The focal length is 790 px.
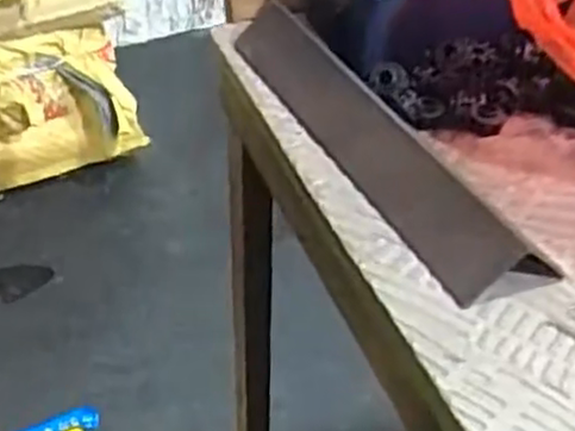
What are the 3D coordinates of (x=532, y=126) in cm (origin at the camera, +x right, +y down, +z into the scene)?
(13.1, -4.8, 44.1)

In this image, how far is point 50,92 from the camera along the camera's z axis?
1.627 meters

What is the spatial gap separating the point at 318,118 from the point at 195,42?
6.887ft

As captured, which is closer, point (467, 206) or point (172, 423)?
point (467, 206)

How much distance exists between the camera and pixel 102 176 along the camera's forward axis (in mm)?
1787

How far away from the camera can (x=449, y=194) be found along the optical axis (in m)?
0.344

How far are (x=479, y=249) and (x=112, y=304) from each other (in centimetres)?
122.1

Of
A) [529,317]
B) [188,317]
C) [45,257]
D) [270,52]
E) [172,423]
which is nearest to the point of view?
[529,317]

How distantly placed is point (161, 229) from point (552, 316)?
4.558 ft

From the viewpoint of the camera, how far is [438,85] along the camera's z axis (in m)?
0.446

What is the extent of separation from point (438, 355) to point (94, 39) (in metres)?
1.507

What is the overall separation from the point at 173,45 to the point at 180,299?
1.241 m

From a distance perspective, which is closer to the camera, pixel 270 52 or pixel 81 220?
pixel 270 52

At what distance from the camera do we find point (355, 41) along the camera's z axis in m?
0.489

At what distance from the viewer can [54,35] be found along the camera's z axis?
1.579m

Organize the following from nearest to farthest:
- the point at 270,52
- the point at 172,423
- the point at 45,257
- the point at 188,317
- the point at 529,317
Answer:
the point at 529,317
the point at 270,52
the point at 172,423
the point at 188,317
the point at 45,257

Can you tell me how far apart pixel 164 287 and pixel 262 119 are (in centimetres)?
110.6

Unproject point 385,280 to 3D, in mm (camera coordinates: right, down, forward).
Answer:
(41, 28, 340)

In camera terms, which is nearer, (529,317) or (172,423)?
(529,317)

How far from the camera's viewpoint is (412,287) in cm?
33.8

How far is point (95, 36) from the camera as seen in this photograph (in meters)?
1.670

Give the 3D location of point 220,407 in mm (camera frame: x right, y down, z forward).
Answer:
(-103, 296, 1206)

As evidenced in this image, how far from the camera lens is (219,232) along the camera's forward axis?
1566 millimetres
